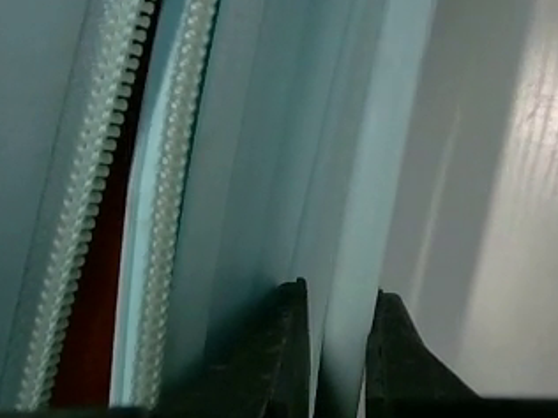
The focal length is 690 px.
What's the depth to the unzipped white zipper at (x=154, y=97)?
0.127 metres

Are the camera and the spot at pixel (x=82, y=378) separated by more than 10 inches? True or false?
false

